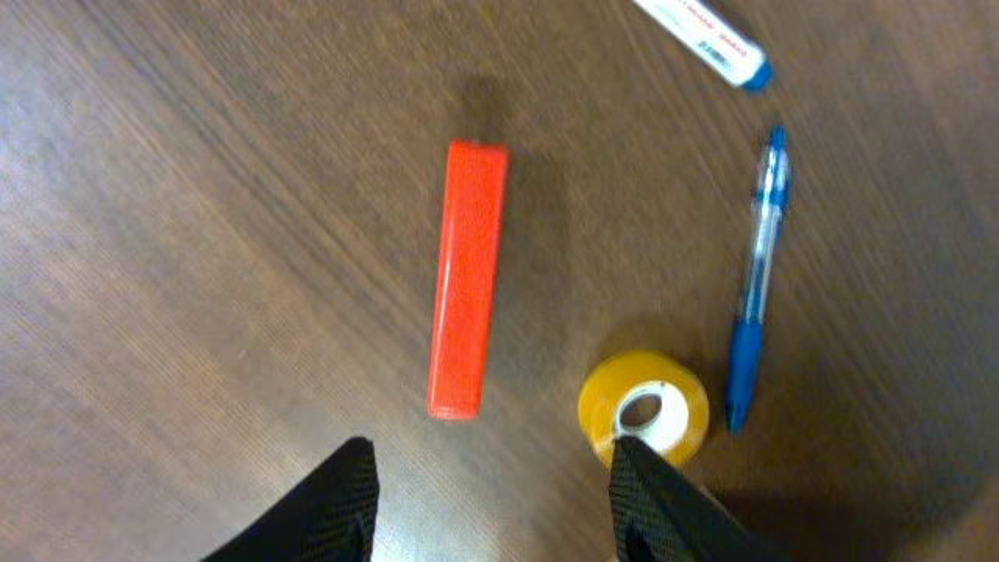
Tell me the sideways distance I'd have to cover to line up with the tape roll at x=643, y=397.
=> Right 0.070 m
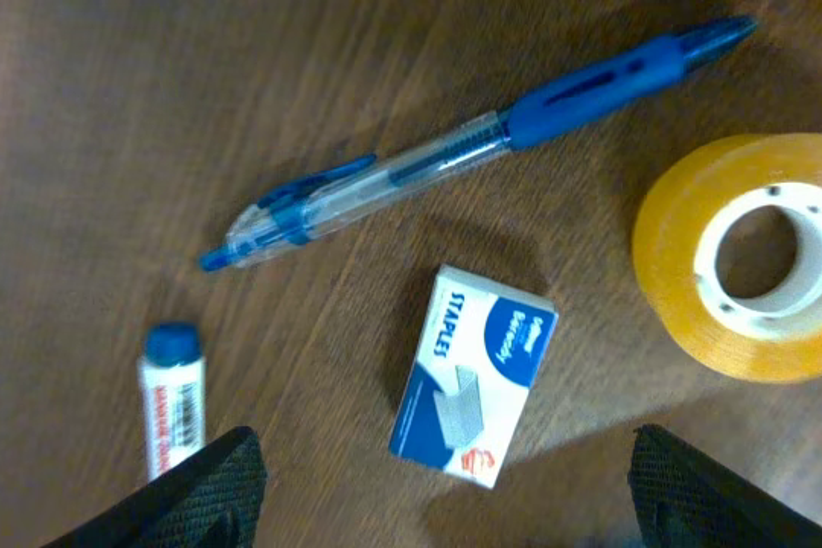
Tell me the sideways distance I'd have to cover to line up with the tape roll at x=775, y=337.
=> Right 0.074 m
